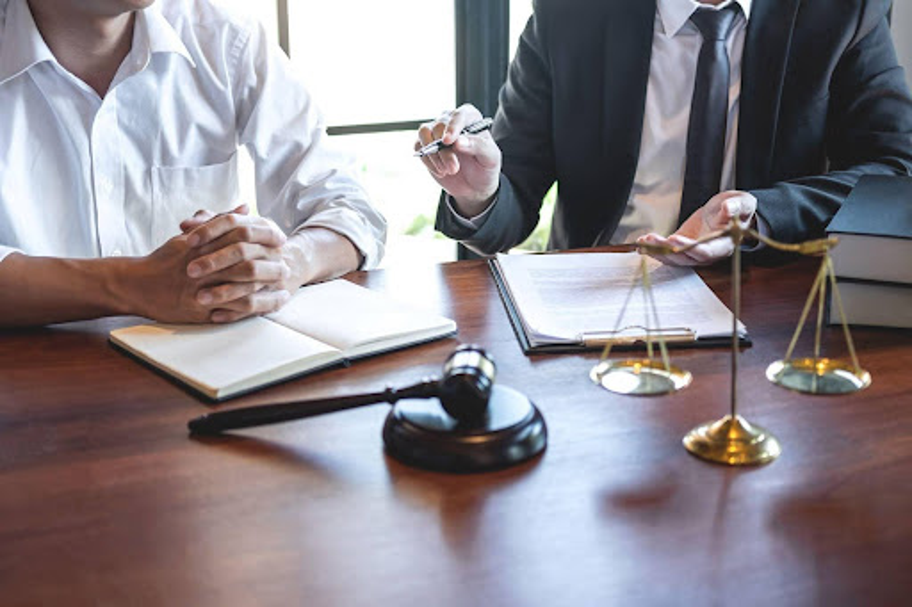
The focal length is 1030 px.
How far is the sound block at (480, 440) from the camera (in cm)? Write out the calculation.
Edges: (383, 446), (544, 419)
Physical size ~ 15.9 cm
Apparent size = sqrt((544 - 383)**2 + (446 - 419)**2) = 163 px
Distance = focal length * physical size / apparent size = 1030 * 15.9 / 163 = 100.5 cm
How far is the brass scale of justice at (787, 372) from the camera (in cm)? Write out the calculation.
Edges: (589, 374), (870, 374)
Physical size ~ 28.6 cm
Apparent size = 870 - 589 = 281 px
Distance = focal length * physical size / apparent size = 1030 * 28.6 / 281 = 104.8 cm
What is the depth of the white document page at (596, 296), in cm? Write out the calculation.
Edges: (507, 312), (727, 305)
Physical size ~ 31.2 cm
Apparent size = sqrt((727 - 507)**2 + (312 - 305)**2) = 220 px
Distance = focal length * physical size / apparent size = 1030 * 31.2 / 220 = 146.1 cm
